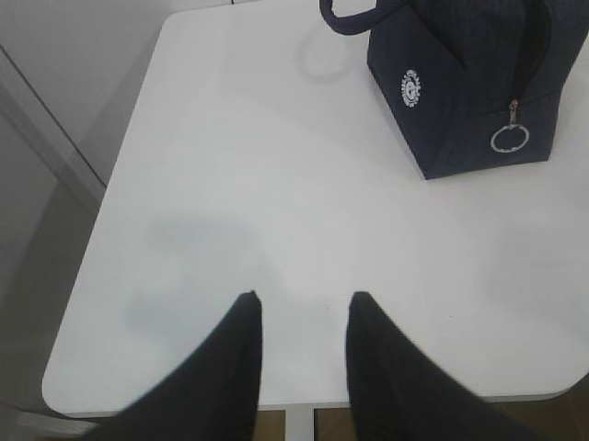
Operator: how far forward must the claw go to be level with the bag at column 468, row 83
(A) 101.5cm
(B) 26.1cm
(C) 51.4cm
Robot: (B) 26.1cm
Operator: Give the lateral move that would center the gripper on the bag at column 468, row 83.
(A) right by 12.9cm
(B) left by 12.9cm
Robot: (A) right by 12.9cm
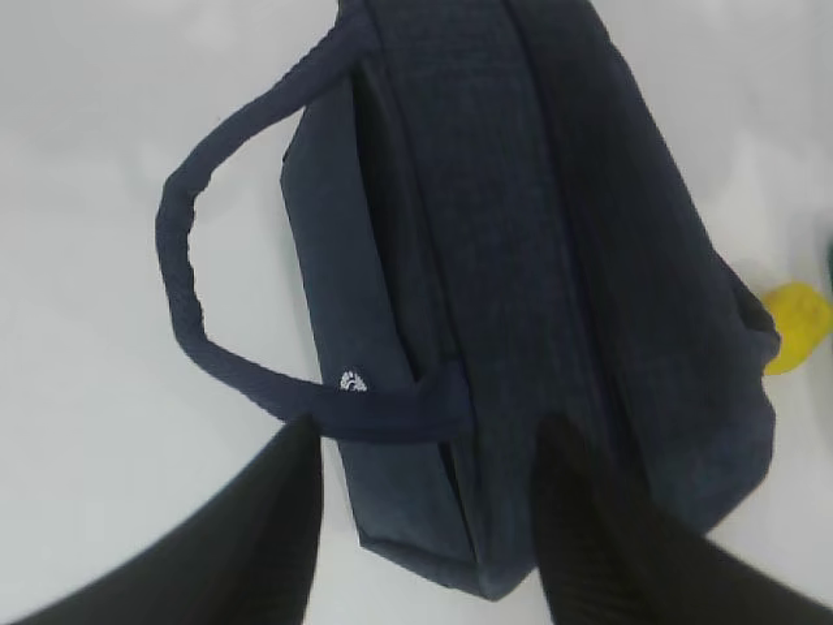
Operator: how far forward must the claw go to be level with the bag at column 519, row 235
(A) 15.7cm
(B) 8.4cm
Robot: (B) 8.4cm
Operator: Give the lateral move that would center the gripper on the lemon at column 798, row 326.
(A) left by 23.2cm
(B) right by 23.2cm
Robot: (B) right by 23.2cm
